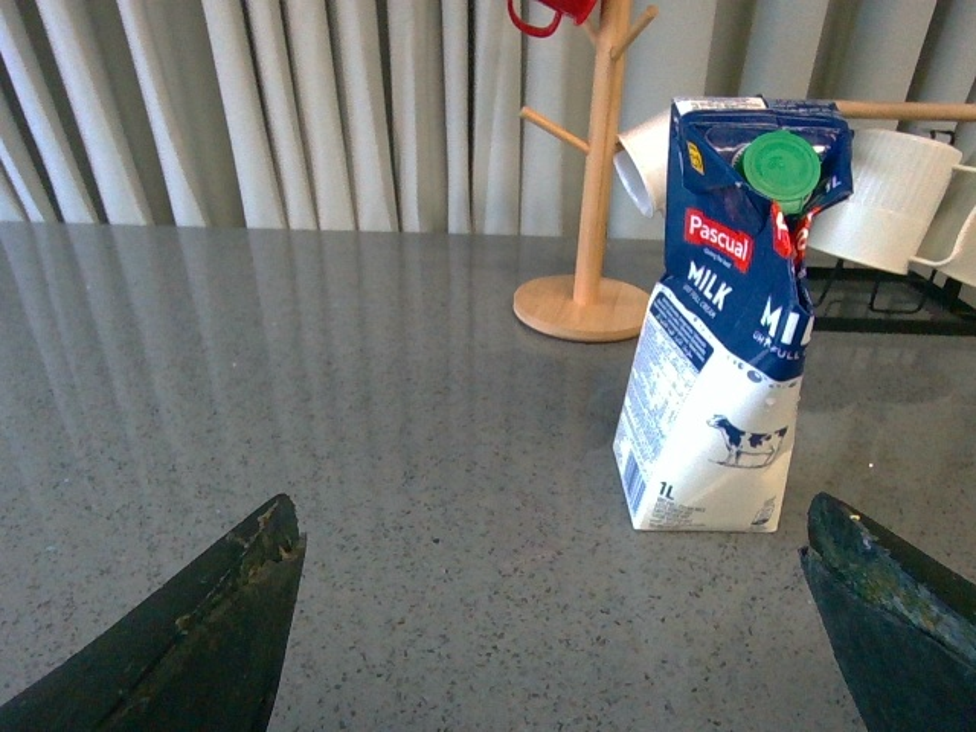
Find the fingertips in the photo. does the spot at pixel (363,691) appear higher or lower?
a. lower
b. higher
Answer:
a. lower
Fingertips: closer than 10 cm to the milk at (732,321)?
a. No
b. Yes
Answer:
a. No
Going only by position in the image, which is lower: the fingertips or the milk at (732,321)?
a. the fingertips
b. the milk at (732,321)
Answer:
a. the fingertips
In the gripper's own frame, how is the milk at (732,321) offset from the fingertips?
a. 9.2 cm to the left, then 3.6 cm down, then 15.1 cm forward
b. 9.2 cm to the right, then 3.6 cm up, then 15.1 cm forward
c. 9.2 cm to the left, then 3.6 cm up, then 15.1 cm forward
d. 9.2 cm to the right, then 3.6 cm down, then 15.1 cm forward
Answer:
d. 9.2 cm to the right, then 3.6 cm down, then 15.1 cm forward
